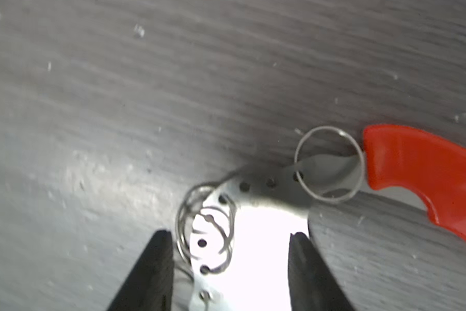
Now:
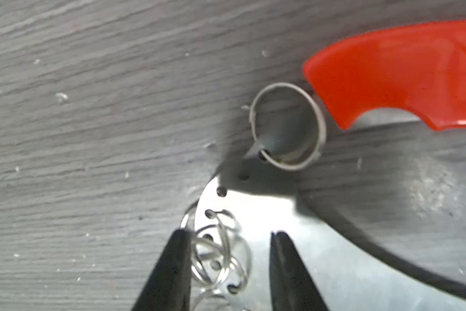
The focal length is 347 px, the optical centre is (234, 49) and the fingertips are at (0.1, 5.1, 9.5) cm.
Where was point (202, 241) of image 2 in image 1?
[201, 218]
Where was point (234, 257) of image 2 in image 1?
[230, 245]
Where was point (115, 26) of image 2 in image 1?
[226, 6]
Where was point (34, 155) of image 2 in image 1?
[76, 64]
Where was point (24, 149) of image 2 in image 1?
[69, 53]
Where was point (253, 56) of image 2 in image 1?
[326, 97]
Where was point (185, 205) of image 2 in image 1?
[198, 180]
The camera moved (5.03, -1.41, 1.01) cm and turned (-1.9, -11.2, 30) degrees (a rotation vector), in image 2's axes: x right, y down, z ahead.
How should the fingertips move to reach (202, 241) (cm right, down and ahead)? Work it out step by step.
In image 1: (201, 218)
Lens distortion: small
With the camera's turn undone = (201, 218) rotated by (1.9, 11.2, -30) degrees = (353, 185)
Disparity in x = 353 − 202 = 151 px
Pixels from centre = 353 − 234 = 119 px
Depth = (focal length × move right − pixels from centre × move ahead) ÷ disparity = (347 × 5.03 − 119 × 1.01) ÷ 151 = (1745.41 − 120.19) ÷ 151 = 1625.22 ÷ 151 = 10.8 cm
Right of the camera ≈ -1.0 cm
Down from the camera ≈ 5.6 cm
From the fingertips = (right, down, depth) − fingertips = (-1.0, 5.6, 10.8) − (0.1, 5.1, 9.5) = (-1.1, 0.5, 1.3) cm
Between the fingers? maybe
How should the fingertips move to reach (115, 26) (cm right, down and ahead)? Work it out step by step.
In image 1: (226, 6)
Lens distortion: small
With the camera's turn undone = (226, 6) rotated by (1.9, 11.2, -30) degrees = (268, -13)
Disparity in x = 268 − 115 = 153 px
Pixels from centre = 268 − 234 = 34 px
Depth = (focal length × move right − pixels from centre × move ahead) ÷ disparity = (347 × 5.03 − 34 × 1.01) ÷ 153 = (1745.41 − 34.34) ÷ 153 = 1711.07 ÷ 153 = 11.2 cm
Right of the camera = (x − centre x) × depth ÷ focal length = (115 − 234) × 11.2 ÷ 347 = -3.8 cm
Down from the camera = (y − centre y) × depth ÷ focal length = (26 − 49) × 11.2 ÷ 347 = -0.7 cm
From the fingertips = (right, down, depth) − fingertips = (-3.8, -0.7, 11.2) − (0.1, 5.1, 9.5) = (-3.9, -5.8, 1.7) cm
Between the fingers? no
